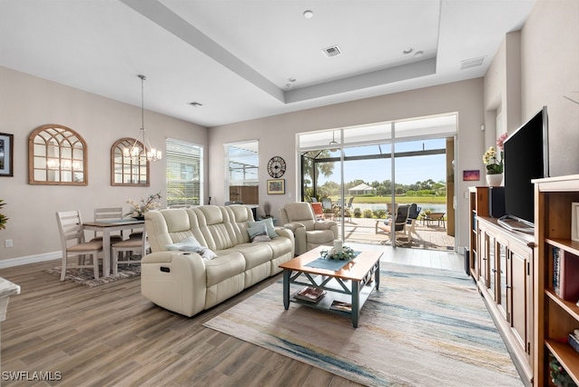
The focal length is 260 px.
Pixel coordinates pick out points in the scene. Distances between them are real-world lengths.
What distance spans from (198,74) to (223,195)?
147 inches

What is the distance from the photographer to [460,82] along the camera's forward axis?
4.62m

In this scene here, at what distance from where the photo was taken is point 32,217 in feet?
14.1

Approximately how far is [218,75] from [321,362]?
420cm

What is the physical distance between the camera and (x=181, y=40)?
10.8ft

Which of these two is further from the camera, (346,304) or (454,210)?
(454,210)

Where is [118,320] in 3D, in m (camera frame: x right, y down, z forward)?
(-1.60, 1.18, 2.45)

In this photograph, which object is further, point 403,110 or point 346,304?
point 403,110

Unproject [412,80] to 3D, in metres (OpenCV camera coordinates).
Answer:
(2.12, -1.95, 4.52)

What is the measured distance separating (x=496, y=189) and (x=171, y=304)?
367cm

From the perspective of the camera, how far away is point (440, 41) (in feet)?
11.2

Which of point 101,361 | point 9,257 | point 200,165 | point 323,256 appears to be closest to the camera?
point 101,361

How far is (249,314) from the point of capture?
2.53m

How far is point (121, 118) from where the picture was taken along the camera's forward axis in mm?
5458

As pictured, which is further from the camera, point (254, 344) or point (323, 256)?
point (323, 256)

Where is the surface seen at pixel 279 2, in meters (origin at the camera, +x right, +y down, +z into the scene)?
(-0.11, -2.17, 2.97)

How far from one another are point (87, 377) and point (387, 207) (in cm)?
506

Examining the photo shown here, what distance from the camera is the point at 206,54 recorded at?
366 cm

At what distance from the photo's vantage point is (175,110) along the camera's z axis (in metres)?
6.03

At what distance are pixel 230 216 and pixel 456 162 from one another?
13.4 ft

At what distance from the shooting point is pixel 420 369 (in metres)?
1.78

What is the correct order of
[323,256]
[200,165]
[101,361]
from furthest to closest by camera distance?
[200,165] → [323,256] → [101,361]

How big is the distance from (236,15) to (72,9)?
1716 mm
